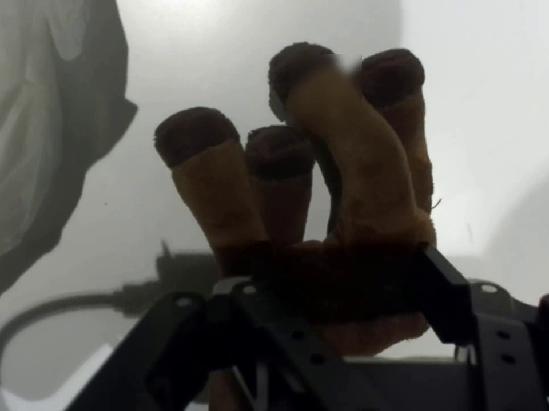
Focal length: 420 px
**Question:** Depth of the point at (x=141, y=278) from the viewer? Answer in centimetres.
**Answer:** 19.9 centimetres

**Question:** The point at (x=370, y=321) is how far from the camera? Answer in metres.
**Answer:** 0.144 metres

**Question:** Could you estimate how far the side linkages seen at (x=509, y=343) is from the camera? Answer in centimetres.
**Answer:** 9.4 centimetres

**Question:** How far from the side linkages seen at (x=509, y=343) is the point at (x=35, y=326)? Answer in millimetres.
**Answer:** 199 millimetres

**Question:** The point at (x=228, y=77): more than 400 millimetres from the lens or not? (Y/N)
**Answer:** N

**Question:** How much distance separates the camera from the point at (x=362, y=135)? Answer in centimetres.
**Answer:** 13.5 centimetres

